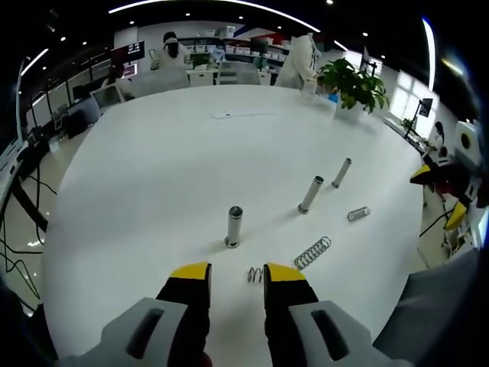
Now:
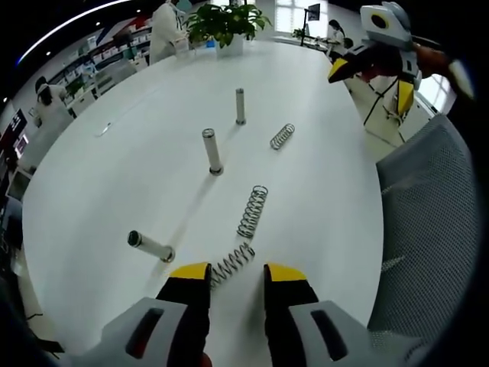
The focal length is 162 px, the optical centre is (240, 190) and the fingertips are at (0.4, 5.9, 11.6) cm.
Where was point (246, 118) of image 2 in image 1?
[340, 184]
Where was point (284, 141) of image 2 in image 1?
[358, 218]
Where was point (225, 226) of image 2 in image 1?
[287, 251]
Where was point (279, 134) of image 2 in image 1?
[357, 211]
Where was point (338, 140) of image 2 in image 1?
[393, 238]
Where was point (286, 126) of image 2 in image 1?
[364, 208]
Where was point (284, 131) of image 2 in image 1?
[361, 210]
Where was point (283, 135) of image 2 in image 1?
[359, 213]
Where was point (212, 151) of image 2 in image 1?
[311, 193]
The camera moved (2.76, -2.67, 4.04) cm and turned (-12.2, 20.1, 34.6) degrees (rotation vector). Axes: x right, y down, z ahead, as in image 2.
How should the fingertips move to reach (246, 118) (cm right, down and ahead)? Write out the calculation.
Match in image 1: (340, 184)
Lens distortion: too large to triangulate
Depth ≈ 25.0 cm
Right of the camera ≈ 1.0 cm
Down from the camera ≈ -12.0 cm
From the fingertips = (right, down, depth) − fingertips = (1.0, -12.0, 25.0) − (0.4, 5.9, 11.6) = (0.6, -17.9, 13.4) cm
Would closing now pinch that exact spot? no
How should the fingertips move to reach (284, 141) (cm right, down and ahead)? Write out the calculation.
Match in image 1: (358, 218)
Lens distortion: too large to triangulate
Depth ≈ 21.4 cm
Right of the camera ≈ 6.2 cm
Down from the camera ≈ -6.9 cm
From the fingertips = (right, down, depth) − fingertips = (6.2, -6.9, 21.4) − (0.4, 5.9, 11.6) = (5.8, -12.8, 9.8) cm
Would closing now pinch that exact spot? no
